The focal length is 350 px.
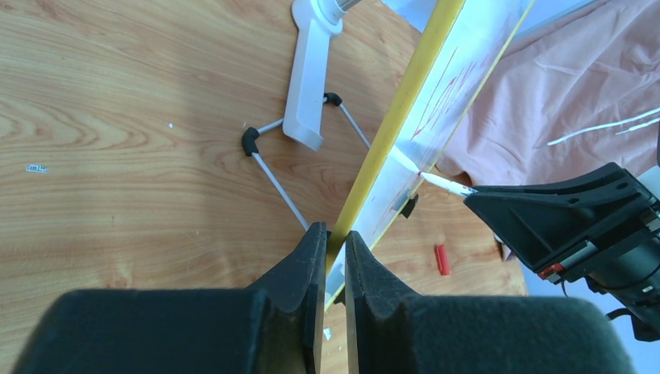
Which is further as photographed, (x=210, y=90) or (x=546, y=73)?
(x=546, y=73)

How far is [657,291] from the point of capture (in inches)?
10.18

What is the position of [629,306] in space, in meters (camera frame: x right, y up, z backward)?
(0.249, -0.099, -0.279)

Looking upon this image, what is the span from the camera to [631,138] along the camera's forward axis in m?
0.556

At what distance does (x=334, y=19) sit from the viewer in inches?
15.56

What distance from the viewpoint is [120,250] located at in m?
0.201

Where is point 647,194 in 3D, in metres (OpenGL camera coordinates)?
(0.227, -0.005, -0.241)

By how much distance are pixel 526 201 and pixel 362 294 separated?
25.6 centimetres

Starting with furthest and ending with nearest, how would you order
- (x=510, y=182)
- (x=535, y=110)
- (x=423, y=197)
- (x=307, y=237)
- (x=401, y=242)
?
(x=510, y=182)
(x=535, y=110)
(x=423, y=197)
(x=401, y=242)
(x=307, y=237)

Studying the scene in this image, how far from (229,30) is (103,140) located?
6.25 inches

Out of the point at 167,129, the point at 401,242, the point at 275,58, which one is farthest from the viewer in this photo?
the point at 401,242

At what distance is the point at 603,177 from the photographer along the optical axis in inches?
10.79

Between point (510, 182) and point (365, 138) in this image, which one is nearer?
point (365, 138)

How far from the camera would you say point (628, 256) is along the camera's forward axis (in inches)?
10.11

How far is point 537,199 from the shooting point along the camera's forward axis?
0.275 metres

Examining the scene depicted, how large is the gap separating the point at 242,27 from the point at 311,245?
0.923 feet

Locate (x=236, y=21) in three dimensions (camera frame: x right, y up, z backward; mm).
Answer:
(-86, 153, -324)

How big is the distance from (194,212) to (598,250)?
0.988 ft

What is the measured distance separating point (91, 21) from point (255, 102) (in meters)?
0.126

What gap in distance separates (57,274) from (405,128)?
0.186m

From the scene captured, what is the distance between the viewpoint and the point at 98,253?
7.58 inches

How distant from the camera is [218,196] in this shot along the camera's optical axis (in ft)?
0.848

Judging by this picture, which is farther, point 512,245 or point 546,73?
point 546,73
